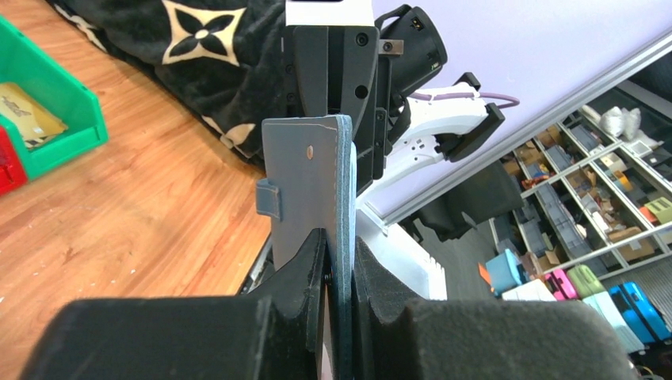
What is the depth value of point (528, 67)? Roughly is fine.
73 cm
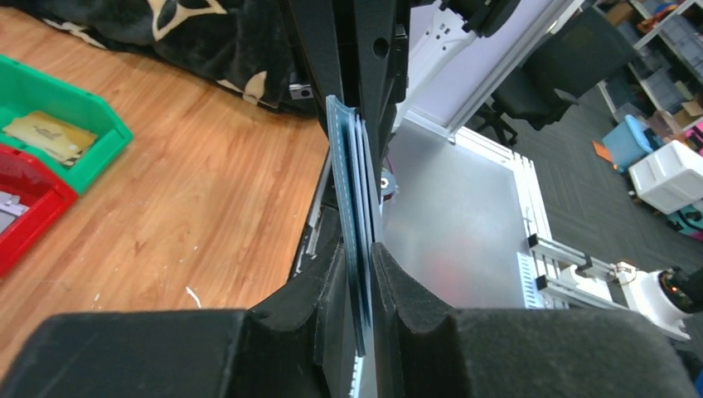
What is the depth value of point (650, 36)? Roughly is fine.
418 cm
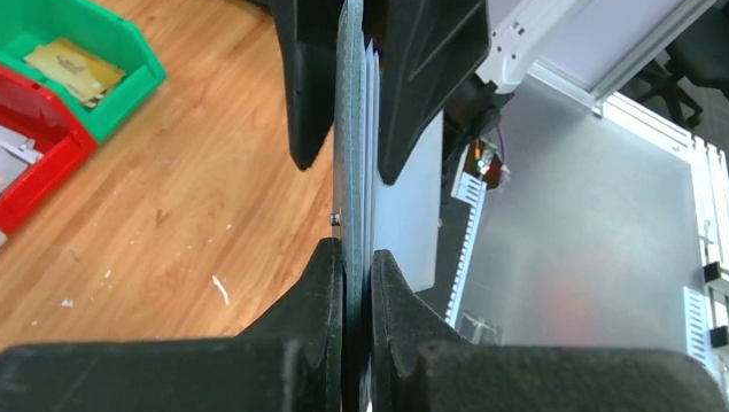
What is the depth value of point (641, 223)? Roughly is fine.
77 cm
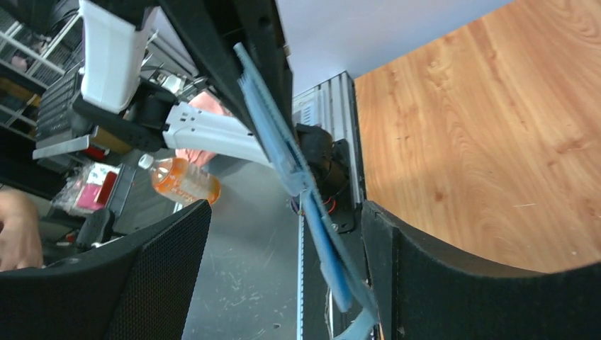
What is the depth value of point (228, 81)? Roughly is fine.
19 cm
